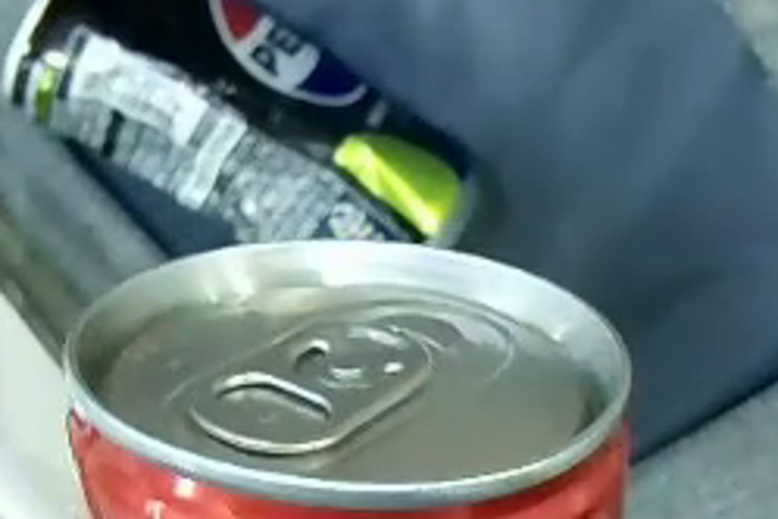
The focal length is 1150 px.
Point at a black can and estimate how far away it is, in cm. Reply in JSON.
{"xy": [145, 57], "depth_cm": 25.6}
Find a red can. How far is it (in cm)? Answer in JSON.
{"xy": [354, 448], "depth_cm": 11.2}
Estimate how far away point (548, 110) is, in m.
0.29
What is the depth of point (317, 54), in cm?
27.4
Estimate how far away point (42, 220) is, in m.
0.32
